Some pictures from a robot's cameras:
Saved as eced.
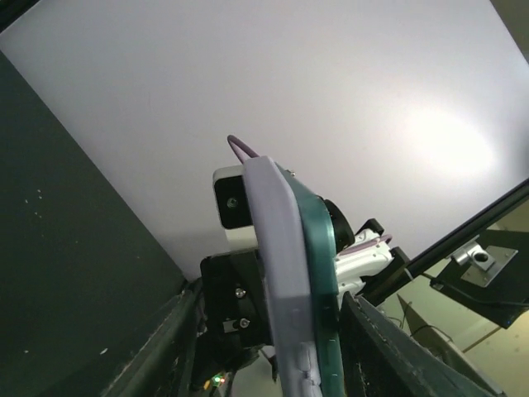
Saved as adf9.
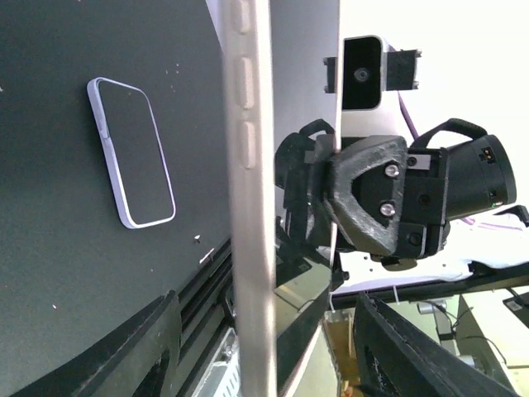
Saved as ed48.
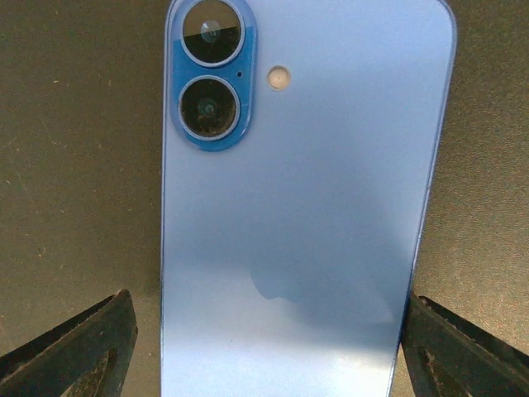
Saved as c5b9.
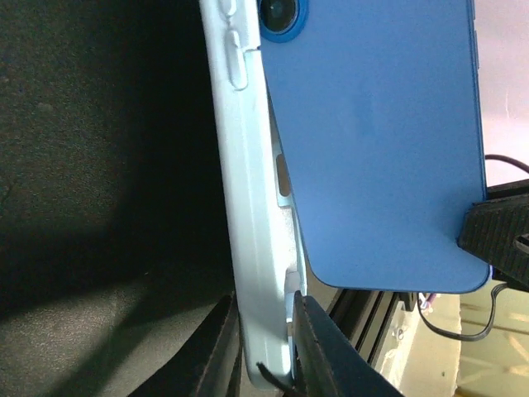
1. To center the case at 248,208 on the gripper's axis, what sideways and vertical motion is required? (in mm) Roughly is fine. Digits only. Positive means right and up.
[-5, 35]
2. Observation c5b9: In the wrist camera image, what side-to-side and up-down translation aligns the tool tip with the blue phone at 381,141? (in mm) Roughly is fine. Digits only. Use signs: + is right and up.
[38, 42]
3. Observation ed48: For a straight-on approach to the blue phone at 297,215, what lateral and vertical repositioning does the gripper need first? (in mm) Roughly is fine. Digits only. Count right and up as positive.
[8, 30]
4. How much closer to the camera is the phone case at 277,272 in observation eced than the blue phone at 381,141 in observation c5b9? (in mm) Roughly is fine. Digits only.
23
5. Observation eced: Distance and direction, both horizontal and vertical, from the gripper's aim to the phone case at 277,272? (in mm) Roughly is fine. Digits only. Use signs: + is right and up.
[3, 16]
